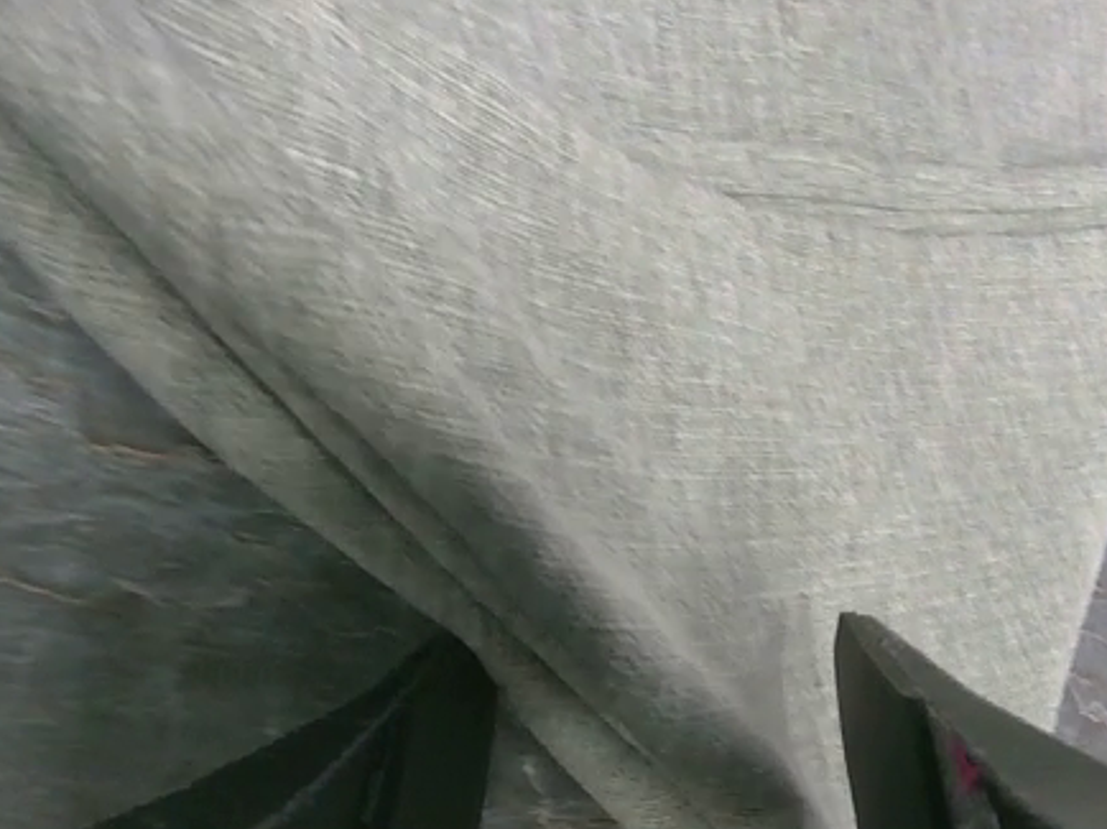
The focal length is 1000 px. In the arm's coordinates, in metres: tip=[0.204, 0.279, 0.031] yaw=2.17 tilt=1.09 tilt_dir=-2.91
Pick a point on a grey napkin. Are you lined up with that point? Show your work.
Grey napkin: at (695, 271)
Where the gripper would land if it went straight down: (651, 640)
Offset right in the image ≈ 0.021 m
Offset up in the image ≈ 0.067 m
Image right, in the arm's axes = (cos(yaw), sin(yaw)) = (cos(2.17), sin(2.17)) = (-0.564, 0.826)
Image up, in the arm's axes = (-sin(yaw), cos(yaw)) = (-0.826, -0.564)
Move = offset right × image right + offset up × image up = 0.021 × (-0.564, 0.826) + 0.067 × (-0.826, -0.564) = (-0.067, -0.020) m
New position = tip + move = (0.204, 0.279) + (-0.067, -0.020) = (0.137, 0.259) m
Distance to move = √((-0.067)² + (-0.020)²) = 0.070 m
Lined up (within 0.02 m)? 0.070 ≥ 0.02, so no
